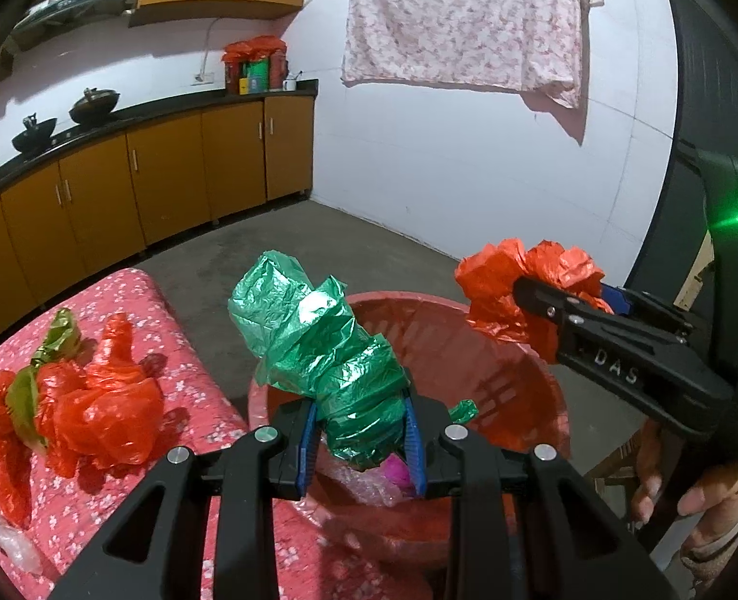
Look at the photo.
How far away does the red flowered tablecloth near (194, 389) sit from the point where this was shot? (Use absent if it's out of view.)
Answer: 213 mm.
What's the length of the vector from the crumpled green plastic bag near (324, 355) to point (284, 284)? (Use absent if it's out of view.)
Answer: 28 mm.
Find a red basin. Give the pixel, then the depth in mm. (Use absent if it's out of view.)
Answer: (521, 374), 278 mm
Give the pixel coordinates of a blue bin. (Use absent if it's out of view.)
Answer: absent
